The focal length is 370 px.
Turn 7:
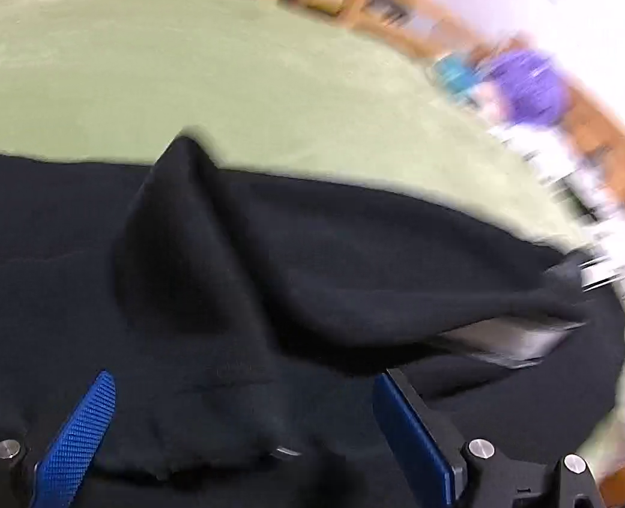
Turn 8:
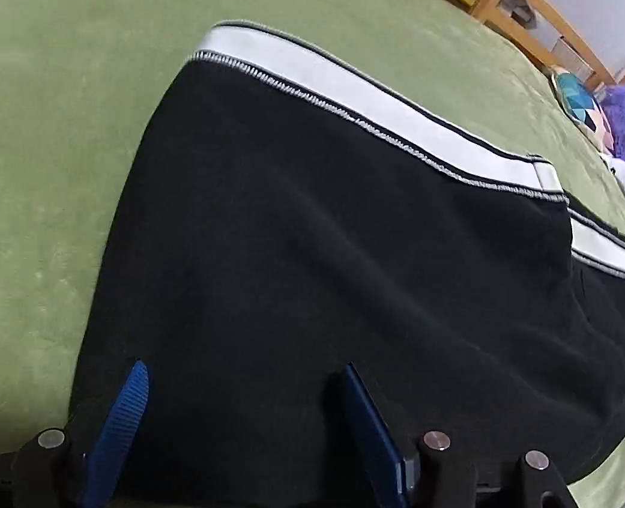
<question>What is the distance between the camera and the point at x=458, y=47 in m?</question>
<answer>~0.595 m</answer>
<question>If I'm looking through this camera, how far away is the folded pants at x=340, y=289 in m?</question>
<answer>~0.151 m</answer>
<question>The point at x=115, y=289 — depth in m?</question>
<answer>~0.121 m</answer>
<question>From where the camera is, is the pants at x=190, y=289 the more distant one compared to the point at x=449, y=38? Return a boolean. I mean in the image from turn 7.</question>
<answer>false</answer>
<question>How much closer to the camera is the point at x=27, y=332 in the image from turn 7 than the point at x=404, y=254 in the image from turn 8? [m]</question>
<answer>0.056 m</answer>
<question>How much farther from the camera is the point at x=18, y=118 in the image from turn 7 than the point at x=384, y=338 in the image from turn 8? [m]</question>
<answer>0.078 m</answer>
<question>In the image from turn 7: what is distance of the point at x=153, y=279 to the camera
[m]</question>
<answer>~0.154 m</answer>
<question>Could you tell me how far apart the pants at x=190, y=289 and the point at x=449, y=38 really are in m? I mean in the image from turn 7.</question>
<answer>~1.819 m</answer>
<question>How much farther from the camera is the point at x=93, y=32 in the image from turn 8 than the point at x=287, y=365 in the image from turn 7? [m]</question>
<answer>0.031 m</answer>
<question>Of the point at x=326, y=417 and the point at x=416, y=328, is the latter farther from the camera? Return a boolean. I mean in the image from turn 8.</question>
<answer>true</answer>
